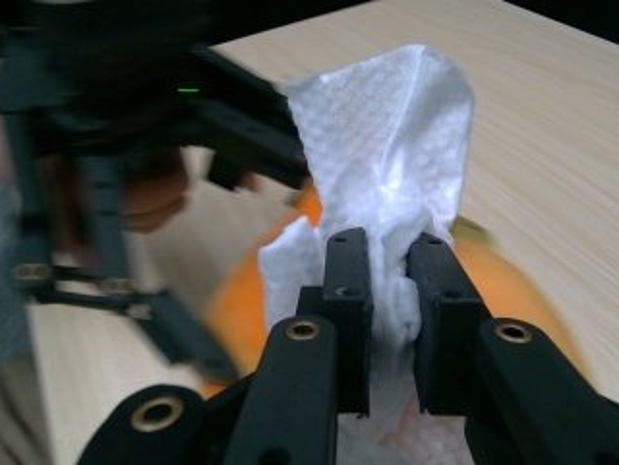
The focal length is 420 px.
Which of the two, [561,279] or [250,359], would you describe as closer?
[250,359]

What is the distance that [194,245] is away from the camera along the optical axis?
0.287 metres

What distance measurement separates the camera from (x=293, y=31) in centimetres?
51.3

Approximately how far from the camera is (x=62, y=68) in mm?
140

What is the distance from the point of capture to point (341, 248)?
0.287ft

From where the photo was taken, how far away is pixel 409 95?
10.8cm

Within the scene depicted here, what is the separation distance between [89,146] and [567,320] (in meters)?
0.243

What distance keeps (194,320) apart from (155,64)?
9.3cm

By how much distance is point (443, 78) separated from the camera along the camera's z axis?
0.355 feet

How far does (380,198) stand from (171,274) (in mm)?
201

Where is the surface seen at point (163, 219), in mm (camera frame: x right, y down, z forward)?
(-69, -6, 207)

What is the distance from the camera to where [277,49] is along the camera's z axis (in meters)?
0.482

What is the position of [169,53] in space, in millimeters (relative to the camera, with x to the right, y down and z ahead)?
(-50, -65, 156)

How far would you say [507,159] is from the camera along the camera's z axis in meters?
0.320

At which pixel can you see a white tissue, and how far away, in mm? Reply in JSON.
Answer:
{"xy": [387, 175], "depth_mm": 109}

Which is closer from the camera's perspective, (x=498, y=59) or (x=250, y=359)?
(x=250, y=359)

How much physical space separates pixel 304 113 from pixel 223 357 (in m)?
0.073
